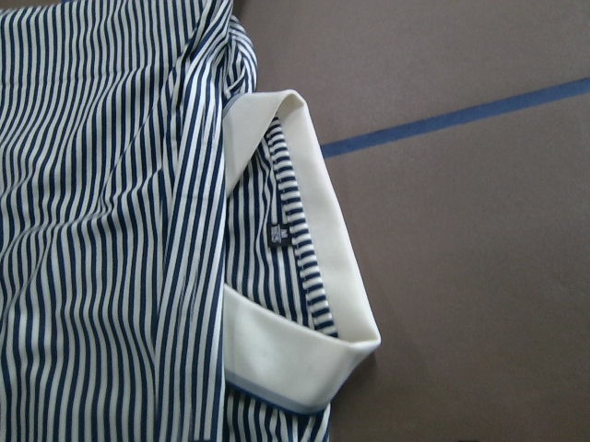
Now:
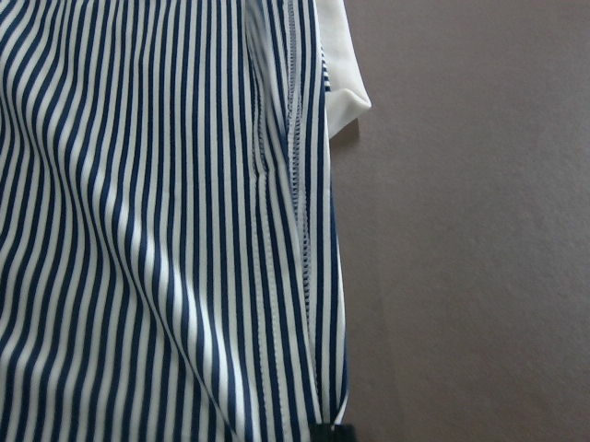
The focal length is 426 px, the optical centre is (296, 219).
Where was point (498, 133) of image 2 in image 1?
[537, 322]
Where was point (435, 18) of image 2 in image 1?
[439, 172]
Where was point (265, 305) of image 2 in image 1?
out of view
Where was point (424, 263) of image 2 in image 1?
out of view
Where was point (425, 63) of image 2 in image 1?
[438, 241]
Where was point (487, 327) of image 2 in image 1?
out of view
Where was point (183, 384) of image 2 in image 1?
out of view
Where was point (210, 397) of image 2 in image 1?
out of view
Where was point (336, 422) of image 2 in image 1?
out of view
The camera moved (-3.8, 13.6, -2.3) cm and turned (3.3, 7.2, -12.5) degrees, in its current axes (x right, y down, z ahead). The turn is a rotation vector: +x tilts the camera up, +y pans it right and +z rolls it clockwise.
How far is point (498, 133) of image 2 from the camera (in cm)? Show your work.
Same point in image 1: (537, 322)
Lens distortion: small
Without the rotation = (537, 322) rotated by (-3.3, -7.2, 12.5) degrees = (446, 384)
Disparity in y = 384 − 133 = 251 px
Pixels from centre = 384 − 219 = 165 px
Depth = (focal length × move down − pixels from centre × move ahead) ÷ disparity = (426 × 13.6 − 165 × (-2.3)) ÷ 251 = (5793.6 − (-379.5)) ÷ 251 = 6173.1 ÷ 251 = 24.6 cm
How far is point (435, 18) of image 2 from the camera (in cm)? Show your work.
Same point in image 1: (439, 172)
Lens distortion: small
Without the rotation = (439, 172) rotated by (-3.3, -7.2, 12.5) degrees = (385, 223)
Disparity in y = 223 − 18 = 205 px
Pixels from centre = 223 − 219 = 4 px
Depth = (focal length × move down − pixels from centre × move ahead) ÷ disparity = (426 × 13.6 − 4 × (-2.3)) ÷ 205 = (5793.6 − (-9.2)) ÷ 205 = 5802.8 ÷ 205 = 28.3 cm
